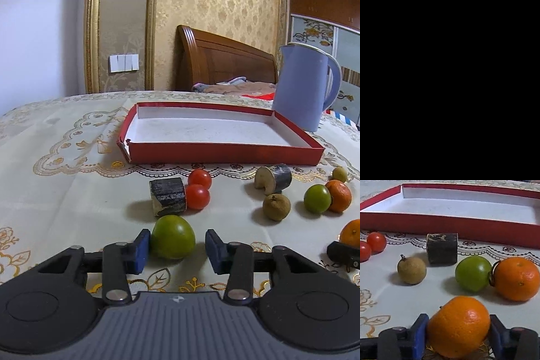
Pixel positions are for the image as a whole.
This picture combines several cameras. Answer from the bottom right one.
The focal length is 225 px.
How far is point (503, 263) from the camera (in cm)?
20.4
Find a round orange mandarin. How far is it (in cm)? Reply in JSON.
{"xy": [459, 326], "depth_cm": 11.5}
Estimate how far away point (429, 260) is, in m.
0.25
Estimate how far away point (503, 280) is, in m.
0.20
